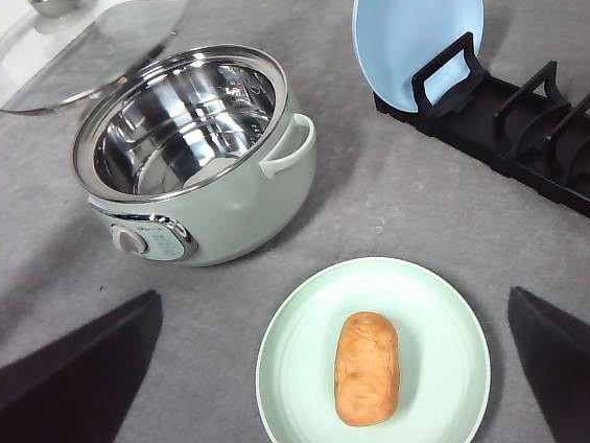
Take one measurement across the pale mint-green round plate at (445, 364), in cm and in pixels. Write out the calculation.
Actual span ≈ 19.7 cm
Opposite edges: (260, 350), (487, 350)
Span in pixels = 487 − 260 = 227 px
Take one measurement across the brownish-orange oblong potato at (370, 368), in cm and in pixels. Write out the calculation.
Actual span ≈ 5.1 cm
Opposite edges: (334, 368), (398, 368)
Span in pixels = 398 − 334 = 64 px
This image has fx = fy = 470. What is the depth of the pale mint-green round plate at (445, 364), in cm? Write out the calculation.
Depth = focal length × actual span / span in pixels = 470 × 19.7 / 227 = 40.8 cm
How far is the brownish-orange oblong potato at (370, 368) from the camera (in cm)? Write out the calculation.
Depth = focal length × actual span / span in pixels = 470 × 5.1 / 64 = 37.5 cm
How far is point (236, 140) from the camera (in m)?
0.595
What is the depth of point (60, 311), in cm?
54.0
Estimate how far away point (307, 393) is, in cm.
41.6
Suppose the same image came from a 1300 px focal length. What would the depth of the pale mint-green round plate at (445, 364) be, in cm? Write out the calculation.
Depth = focal length × actual span / span in pixels = 1300 × 19.7 / 227 = 112.8 cm
